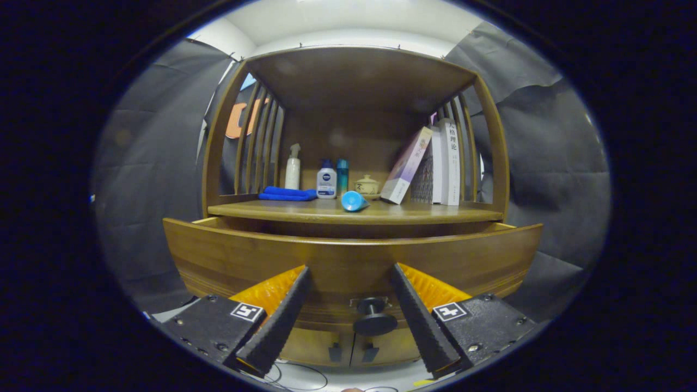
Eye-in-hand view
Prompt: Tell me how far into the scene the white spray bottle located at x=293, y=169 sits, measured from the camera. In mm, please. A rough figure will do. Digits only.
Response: 513

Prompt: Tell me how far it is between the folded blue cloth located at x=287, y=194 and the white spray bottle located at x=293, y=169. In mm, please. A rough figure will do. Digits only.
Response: 130

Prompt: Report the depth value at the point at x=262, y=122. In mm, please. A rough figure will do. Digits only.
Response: 393

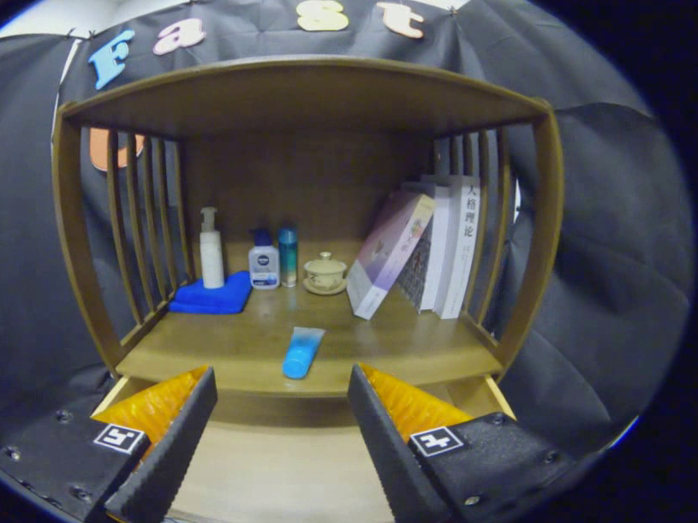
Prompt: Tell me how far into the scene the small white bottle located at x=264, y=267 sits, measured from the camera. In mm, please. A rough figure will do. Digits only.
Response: 526

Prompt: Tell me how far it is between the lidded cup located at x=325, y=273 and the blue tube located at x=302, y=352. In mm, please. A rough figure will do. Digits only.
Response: 222

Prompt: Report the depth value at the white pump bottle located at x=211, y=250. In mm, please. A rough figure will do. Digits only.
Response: 492

